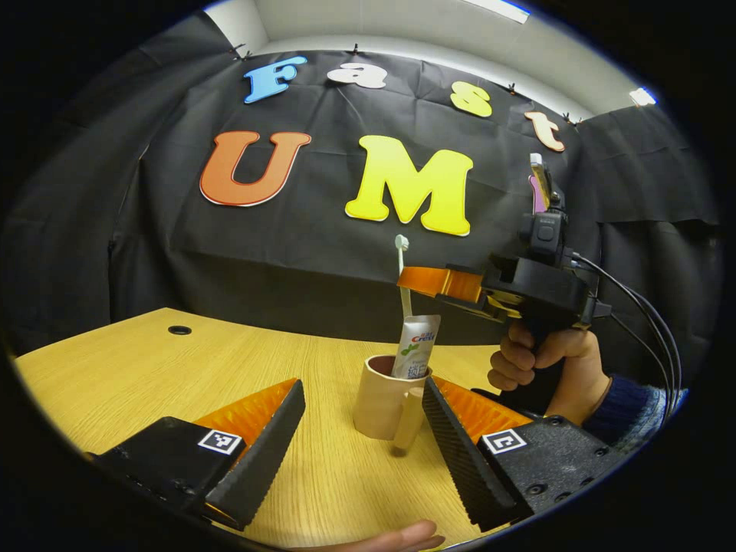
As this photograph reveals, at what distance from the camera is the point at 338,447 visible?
18.4 cm

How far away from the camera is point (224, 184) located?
0.52 m

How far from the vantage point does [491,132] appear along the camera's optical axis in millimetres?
632

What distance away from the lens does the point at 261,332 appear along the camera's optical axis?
1.671 ft

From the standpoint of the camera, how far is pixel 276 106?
0.55 meters

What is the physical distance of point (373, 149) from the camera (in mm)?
577

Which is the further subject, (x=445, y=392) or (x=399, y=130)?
(x=399, y=130)

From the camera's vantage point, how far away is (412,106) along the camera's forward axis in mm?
593

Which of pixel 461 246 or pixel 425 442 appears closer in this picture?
pixel 425 442

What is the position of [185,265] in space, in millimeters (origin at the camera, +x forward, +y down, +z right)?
(498, -33, -465)

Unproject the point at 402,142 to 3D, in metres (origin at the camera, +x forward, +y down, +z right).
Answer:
(0.587, -0.425, 0.097)

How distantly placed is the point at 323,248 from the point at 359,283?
0.13 metres

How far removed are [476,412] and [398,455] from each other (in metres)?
0.15

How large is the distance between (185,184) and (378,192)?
53.3 centimetres

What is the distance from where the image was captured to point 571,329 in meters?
0.13

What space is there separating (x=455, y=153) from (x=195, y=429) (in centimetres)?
79.5

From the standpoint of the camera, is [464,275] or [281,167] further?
[281,167]

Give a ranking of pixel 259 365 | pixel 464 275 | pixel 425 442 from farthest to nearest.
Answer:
pixel 259 365 → pixel 425 442 → pixel 464 275

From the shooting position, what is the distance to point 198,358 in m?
0.30

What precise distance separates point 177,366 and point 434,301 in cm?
58.6

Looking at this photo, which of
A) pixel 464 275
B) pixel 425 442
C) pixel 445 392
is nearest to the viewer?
pixel 445 392

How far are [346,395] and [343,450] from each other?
0.398 ft

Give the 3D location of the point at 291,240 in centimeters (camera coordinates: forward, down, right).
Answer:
(55.2, -9.6, -17.9)
